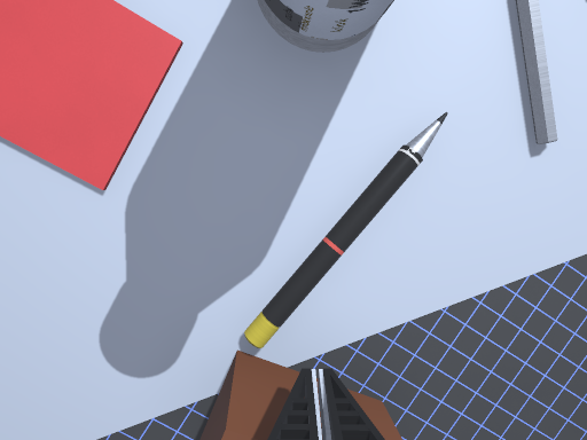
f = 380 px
<question>Work out how far the pen located at (341, 236) is from the camera's viewpoint.</question>
<answer>15.9 cm.</answer>
<question>camera to the tile located at (78, 80) distance pls</question>
<answer>15.1 cm.</answer>
<question>The surface at (291, 111) is how far from the camera?</question>
<answer>16.2 cm.</answer>
<question>Depth reading at the surface at (0, 114)?</question>
<answer>15.0 cm.</answer>
<question>Let me know whether the surface at (182, 117) is farther from the camera than 7 cm. True or false?</question>
<answer>True.</answer>
<question>Tell me how far into the scene the surface at (126, 275) sits, measured from the camera.</question>
<answer>16.4 cm.</answer>
